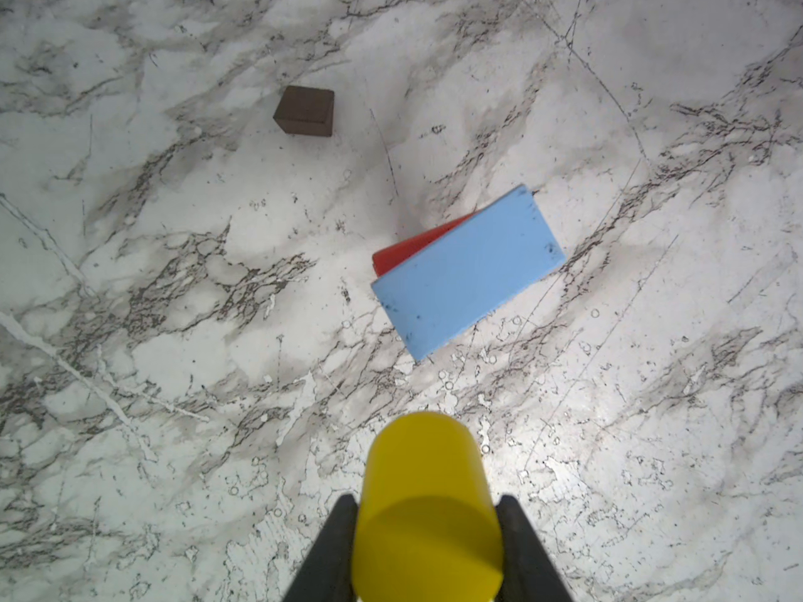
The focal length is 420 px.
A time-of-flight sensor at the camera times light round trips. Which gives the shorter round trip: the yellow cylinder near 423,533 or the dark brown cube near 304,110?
the yellow cylinder
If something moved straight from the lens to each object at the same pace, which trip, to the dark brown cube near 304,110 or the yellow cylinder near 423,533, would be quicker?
the yellow cylinder
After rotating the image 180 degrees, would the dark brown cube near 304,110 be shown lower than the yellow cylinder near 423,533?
yes
